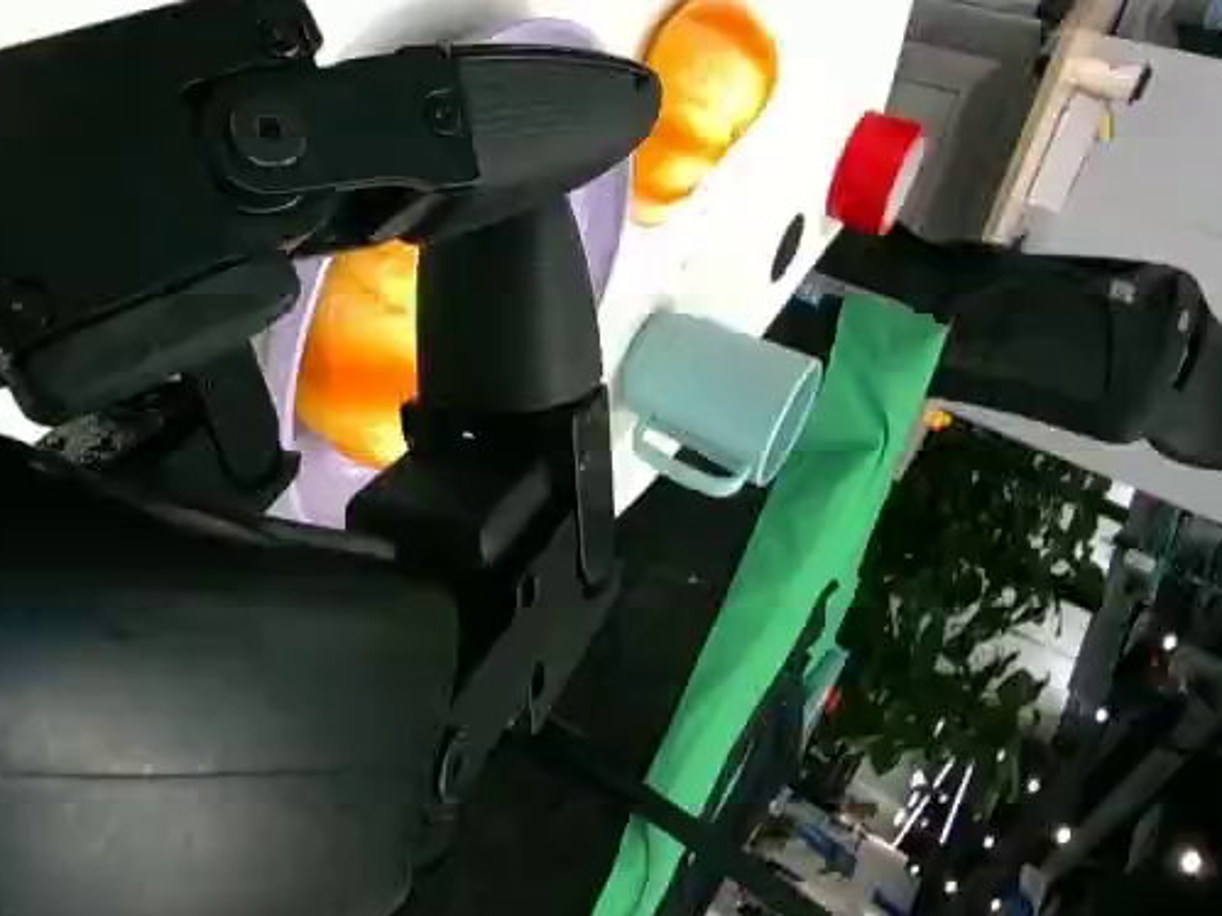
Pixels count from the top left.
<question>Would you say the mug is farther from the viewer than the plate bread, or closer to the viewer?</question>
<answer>farther</answer>
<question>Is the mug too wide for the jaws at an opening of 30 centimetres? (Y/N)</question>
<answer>N</answer>
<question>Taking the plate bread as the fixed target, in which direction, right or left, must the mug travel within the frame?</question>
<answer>left</answer>
